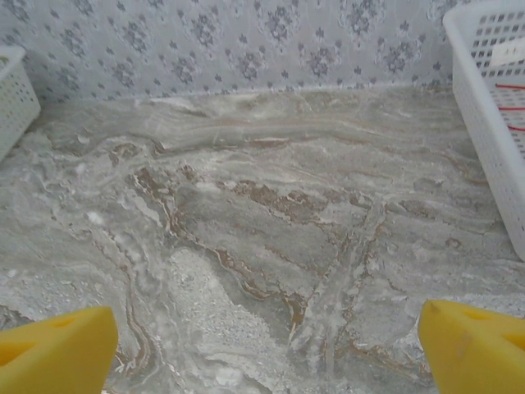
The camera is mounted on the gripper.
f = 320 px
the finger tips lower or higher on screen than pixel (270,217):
lower
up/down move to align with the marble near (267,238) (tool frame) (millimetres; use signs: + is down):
128
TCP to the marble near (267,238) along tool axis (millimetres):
244
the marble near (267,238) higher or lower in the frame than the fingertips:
higher
